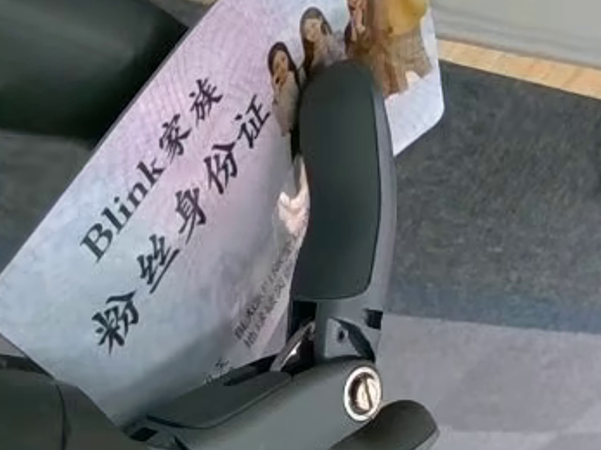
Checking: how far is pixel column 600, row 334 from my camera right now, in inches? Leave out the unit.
61.6
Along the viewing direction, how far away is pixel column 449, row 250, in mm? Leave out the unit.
1339
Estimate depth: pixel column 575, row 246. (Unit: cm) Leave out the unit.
135.0
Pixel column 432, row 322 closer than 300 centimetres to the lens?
Yes
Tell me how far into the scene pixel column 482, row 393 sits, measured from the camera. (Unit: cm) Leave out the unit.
170.0
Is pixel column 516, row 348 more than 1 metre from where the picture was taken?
Yes
